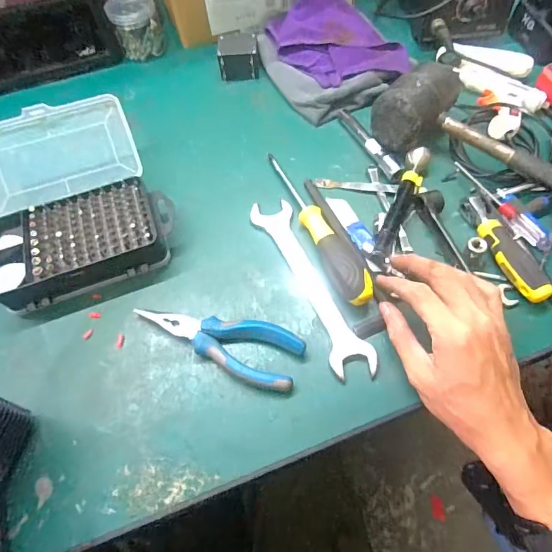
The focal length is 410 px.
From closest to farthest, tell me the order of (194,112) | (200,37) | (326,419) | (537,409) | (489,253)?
1. (326,419)
2. (489,253)
3. (194,112)
4. (200,37)
5. (537,409)

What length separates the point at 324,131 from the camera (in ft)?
1.59

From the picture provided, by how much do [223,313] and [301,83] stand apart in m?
0.31

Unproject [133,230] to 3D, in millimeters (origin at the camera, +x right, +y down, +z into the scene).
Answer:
(-134, -44, 390)

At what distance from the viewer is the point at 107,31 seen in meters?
0.54

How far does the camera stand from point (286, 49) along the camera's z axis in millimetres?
520

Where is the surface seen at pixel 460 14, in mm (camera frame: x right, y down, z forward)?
(238, -338, 507)

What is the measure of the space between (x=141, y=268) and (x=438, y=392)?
28.3 centimetres

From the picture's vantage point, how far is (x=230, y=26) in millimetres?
567

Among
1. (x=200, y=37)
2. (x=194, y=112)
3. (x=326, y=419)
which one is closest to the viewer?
(x=326, y=419)

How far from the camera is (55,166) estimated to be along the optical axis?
1.436ft

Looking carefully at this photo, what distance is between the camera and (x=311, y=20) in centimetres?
52.6

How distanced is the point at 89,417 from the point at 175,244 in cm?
17.3

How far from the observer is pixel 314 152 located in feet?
1.55

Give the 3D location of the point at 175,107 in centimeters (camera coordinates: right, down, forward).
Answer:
(-12.9, -21.8, 52.2)

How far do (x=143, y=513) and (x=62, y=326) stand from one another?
180mm

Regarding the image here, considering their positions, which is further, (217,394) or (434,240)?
(434,240)

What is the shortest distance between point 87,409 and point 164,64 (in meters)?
0.46

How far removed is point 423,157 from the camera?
436 millimetres

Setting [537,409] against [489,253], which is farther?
[537,409]

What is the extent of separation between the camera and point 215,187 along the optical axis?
0.45 m

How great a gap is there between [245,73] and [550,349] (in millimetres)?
471

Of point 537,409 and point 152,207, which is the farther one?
point 537,409
